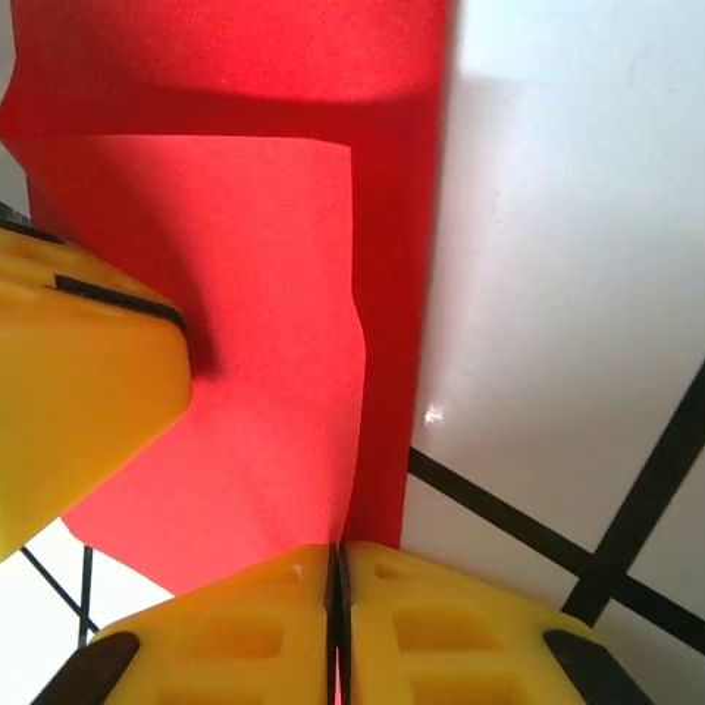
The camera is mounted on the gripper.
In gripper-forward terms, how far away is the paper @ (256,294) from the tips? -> About 1.7 cm.
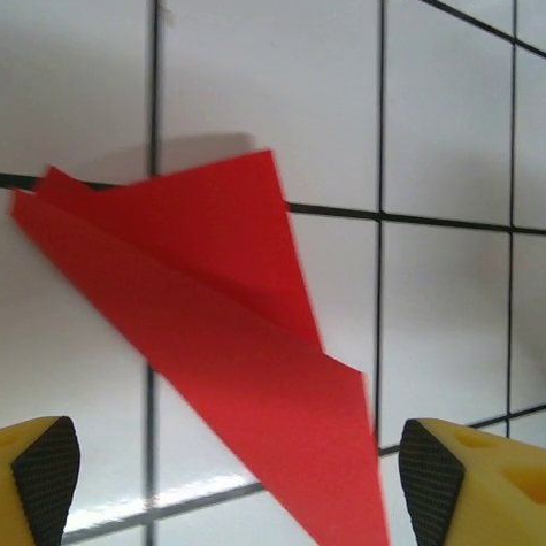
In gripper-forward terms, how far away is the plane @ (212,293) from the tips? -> About 5.3 cm.
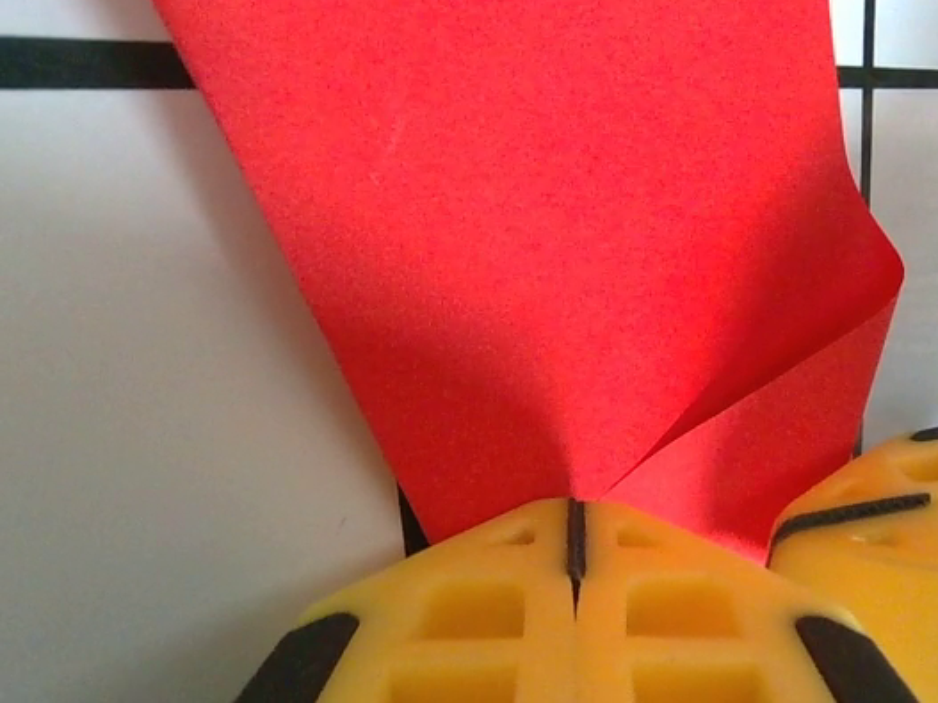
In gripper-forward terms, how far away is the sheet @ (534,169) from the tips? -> About 1.4 cm.
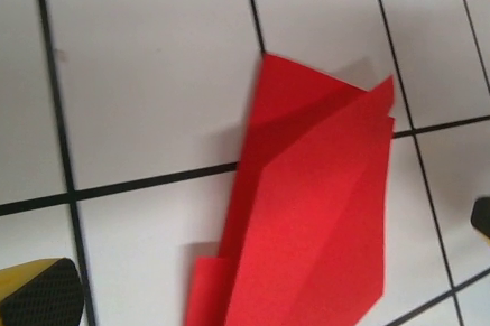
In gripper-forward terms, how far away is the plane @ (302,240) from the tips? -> About 8.8 cm.
